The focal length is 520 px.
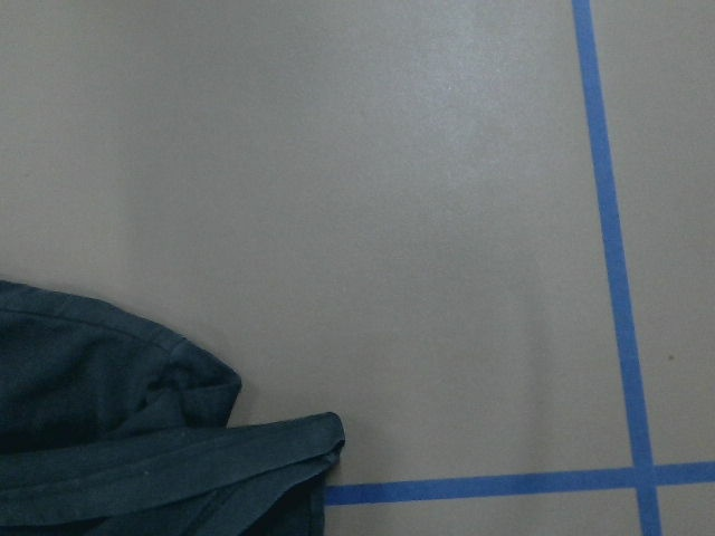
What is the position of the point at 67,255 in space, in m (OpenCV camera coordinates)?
(-0.164, -0.006, 0.291)

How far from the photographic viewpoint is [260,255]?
0.931 feet

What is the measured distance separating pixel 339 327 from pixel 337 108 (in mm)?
124

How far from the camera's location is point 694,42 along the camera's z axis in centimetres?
28.6

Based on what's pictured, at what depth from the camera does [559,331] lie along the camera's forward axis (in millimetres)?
268

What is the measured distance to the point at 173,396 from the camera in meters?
0.257

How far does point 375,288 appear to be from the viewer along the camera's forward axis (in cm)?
27.8

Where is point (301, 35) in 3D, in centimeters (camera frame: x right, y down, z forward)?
(-3.4, -13.5, 30.1)

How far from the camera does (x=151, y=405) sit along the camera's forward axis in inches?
10.03

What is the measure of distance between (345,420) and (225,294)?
94 millimetres

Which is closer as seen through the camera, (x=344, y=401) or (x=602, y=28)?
(x=344, y=401)

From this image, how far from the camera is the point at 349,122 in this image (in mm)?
292

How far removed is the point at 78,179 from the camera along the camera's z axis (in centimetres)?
29.6

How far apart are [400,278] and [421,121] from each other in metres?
0.090

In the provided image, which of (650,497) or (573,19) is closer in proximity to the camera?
(650,497)

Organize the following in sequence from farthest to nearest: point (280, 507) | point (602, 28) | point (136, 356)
point (602, 28)
point (136, 356)
point (280, 507)

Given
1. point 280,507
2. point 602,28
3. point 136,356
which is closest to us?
point 280,507

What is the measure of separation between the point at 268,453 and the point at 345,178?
0.149 meters

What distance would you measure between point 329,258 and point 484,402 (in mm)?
111

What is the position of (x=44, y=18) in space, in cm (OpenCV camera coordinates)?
(-19.1, -15.1, 31.2)

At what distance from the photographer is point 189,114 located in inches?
11.72

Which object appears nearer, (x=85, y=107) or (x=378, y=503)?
(x=378, y=503)

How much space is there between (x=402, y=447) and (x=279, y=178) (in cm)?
15.9
